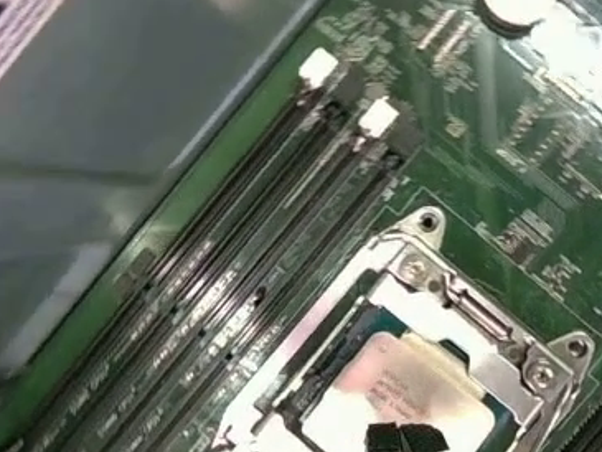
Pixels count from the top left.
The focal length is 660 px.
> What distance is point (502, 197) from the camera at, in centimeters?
18.3 centimeters
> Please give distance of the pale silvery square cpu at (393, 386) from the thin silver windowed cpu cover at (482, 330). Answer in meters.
0.029 meters
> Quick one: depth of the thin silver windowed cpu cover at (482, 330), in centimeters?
18.0 centimeters
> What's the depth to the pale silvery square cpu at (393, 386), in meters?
0.181 meters
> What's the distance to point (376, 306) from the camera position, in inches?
7.2 inches
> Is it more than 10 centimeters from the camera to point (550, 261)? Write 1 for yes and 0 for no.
1
